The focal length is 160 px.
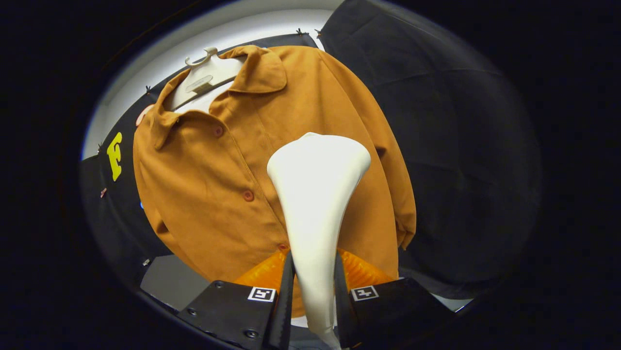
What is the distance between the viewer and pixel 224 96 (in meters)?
0.160

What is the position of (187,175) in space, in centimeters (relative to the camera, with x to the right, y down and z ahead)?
(-18.3, -1.0, 17.7)

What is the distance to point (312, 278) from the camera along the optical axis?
0.336ft

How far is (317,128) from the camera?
0.190 meters

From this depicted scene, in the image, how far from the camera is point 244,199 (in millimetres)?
197

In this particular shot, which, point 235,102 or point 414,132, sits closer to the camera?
point 235,102

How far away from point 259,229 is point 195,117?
7.94 inches

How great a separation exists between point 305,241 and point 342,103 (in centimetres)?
19.5

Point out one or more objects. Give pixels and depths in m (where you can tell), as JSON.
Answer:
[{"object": "button", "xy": [249, 195], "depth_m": 0.196}, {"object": "garment steamer", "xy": [316, 194], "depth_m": 0.122}, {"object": "pale hanger", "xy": [206, 72]}, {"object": "orange shirt", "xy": [233, 185], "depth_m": 0.191}, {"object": "sleeve hem", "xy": [407, 235]}]

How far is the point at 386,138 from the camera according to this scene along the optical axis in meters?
0.206

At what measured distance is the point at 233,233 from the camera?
203 mm

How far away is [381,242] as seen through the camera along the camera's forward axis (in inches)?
8.82

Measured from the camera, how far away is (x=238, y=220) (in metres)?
0.202

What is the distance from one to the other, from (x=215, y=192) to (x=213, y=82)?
0.651 feet

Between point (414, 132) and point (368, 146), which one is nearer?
point (368, 146)

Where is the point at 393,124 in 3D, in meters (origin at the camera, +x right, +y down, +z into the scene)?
(0.350, -0.290, 0.599)

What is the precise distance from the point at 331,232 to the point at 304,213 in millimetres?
27
